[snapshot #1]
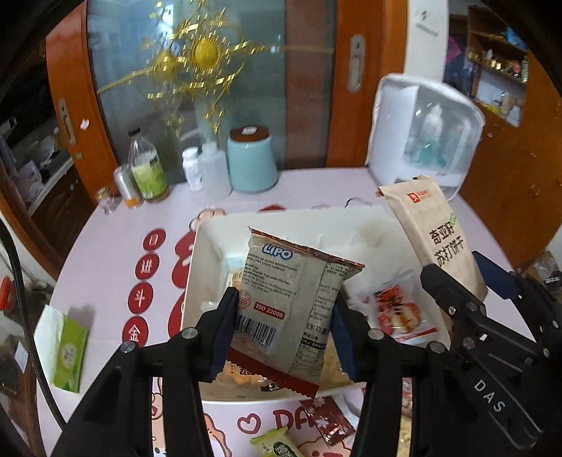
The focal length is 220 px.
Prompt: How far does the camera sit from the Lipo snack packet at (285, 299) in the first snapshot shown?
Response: 0.106 m

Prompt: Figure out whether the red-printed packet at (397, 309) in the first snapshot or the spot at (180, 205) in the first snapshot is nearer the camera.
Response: The red-printed packet at (397, 309) in the first snapshot

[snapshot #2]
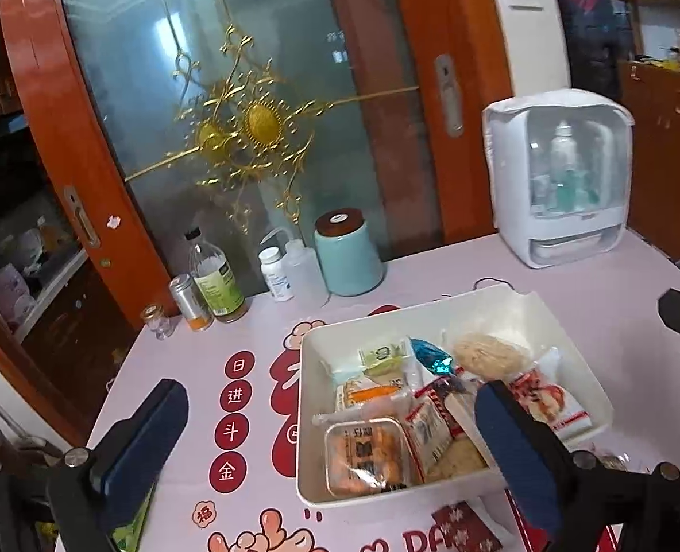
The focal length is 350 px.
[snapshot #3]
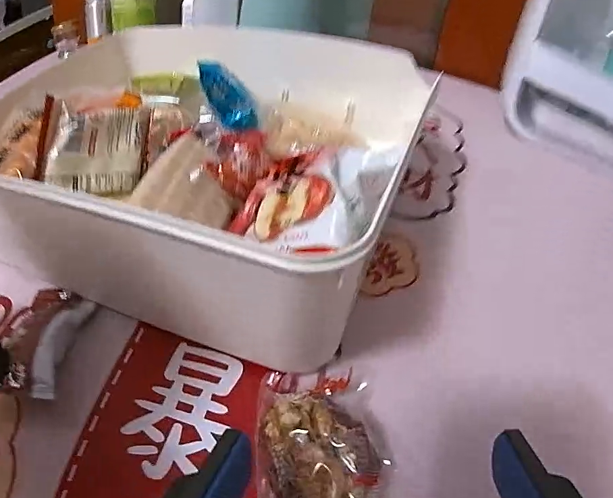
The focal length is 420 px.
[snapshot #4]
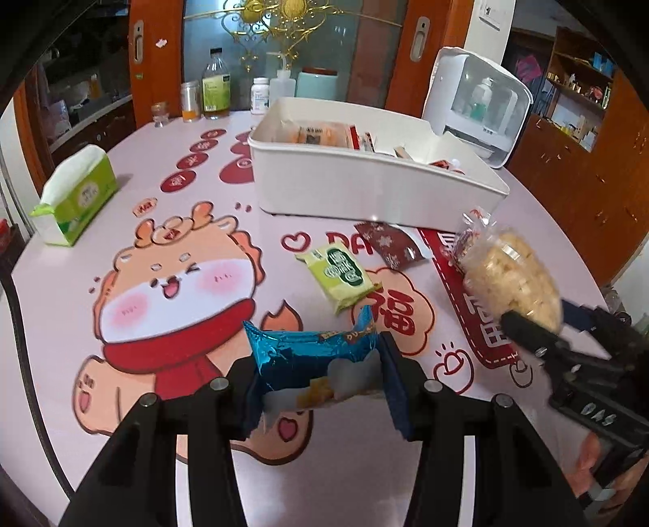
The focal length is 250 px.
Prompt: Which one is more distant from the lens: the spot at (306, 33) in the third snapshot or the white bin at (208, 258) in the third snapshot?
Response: The spot at (306, 33) in the third snapshot

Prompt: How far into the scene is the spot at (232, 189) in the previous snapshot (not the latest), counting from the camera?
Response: 0.231 m

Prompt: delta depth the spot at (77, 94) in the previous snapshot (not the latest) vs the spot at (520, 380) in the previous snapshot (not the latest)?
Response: 0.052 m

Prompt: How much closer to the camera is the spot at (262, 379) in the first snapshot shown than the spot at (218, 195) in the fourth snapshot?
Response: 0.099 m

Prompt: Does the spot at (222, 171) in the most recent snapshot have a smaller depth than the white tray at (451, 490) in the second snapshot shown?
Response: No

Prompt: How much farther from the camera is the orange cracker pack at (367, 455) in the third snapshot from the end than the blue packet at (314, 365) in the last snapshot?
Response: 0.224 m

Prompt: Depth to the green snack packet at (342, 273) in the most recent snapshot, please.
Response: 0.206 m

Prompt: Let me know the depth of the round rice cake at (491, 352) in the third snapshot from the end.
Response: 0.404 m

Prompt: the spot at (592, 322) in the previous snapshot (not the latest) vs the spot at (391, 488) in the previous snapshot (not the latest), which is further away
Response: The spot at (592, 322) in the previous snapshot (not the latest)

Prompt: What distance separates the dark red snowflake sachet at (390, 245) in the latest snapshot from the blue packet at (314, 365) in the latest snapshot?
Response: 0.180 m

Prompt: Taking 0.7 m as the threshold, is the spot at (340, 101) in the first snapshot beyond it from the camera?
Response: No

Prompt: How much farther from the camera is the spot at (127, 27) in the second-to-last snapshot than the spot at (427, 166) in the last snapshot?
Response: 0.323 m

